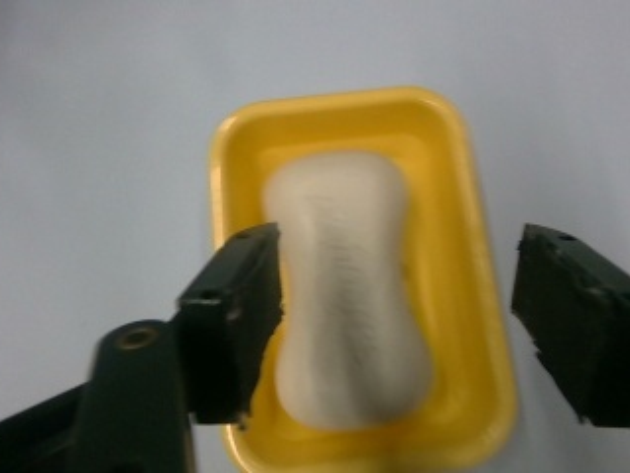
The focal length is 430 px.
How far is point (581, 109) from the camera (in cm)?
19.5
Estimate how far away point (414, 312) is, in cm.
16.4
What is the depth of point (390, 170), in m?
0.148
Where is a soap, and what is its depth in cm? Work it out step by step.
Pixel: (355, 361)
Endpoints: (339, 152), (357, 429)
Size in the image = sqrt((357 - 339)**2 + (429 - 152)**2) = 278 px
Physical size ~ 8.9 cm
Depth = focal length * physical size / size in the image = 430 * 8.9 / 278 = 13.8 cm
